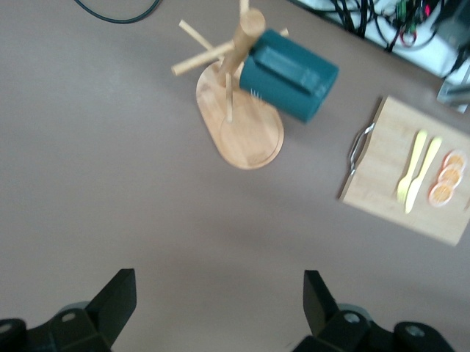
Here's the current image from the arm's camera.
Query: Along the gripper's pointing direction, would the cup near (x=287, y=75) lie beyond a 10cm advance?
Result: Yep.
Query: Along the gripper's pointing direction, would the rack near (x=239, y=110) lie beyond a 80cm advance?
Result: Nope.
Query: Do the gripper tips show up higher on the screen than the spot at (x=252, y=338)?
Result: Yep.
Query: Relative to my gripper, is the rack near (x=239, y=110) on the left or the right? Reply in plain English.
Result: To bring the tool in line with the rack near (x=239, y=110), nudge it right.
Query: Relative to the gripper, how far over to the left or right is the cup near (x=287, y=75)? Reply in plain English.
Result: The left-right offset of the cup near (x=287, y=75) with respect to the end effector is 6.4cm right.
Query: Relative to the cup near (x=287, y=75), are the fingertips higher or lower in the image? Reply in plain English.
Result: The fingertips are lower in the image.
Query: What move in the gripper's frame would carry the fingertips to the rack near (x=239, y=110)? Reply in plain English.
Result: In the end effector's own frame, reaching the rack near (x=239, y=110) takes a move of 1.3cm right, 16.1cm up and 40.4cm forward.
